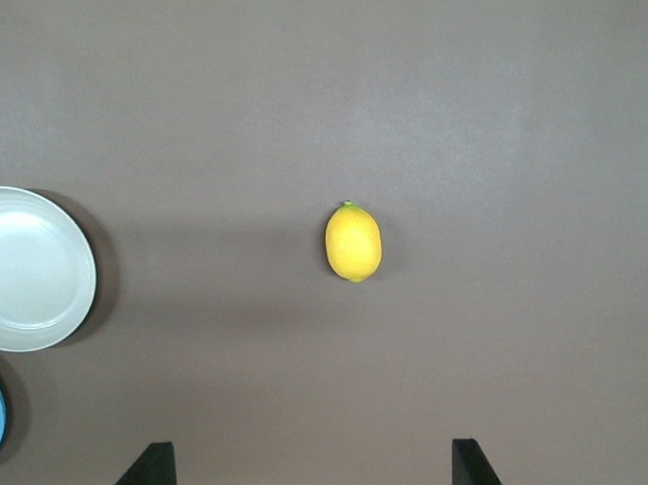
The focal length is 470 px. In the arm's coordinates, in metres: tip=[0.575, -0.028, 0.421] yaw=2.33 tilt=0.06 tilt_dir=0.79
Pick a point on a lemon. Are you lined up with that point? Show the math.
Lemon: at (352, 229)
Spot straight below the gripper: (332, 266)
Gap right in the picture ~ 0.022 m
Gap up in the picture ~ 0.044 m
Picture right, in the arm's axes = (cos(yaw), sin(yaw)) = (cos(2.33), sin(2.33)) = (-0.688, 0.725)
Picture up, in the arm's axes = (-sin(yaw), cos(yaw)) = (-0.725, -0.688)
Move = gap right * picture right + gap up * picture up = 0.022 * (-0.688, 0.725) + 0.044 * (-0.725, -0.688) = (-0.047, -0.014) m
Target = tip + move = (0.575, -0.028) + (-0.047, -0.014) = (0.528, -0.042) m
Distance to move = sqrt((-0.047)**2 + (-0.014)**2) = 0.049 m
Lined up (within 0.02 m)? 0.049 >= 0.02, so no
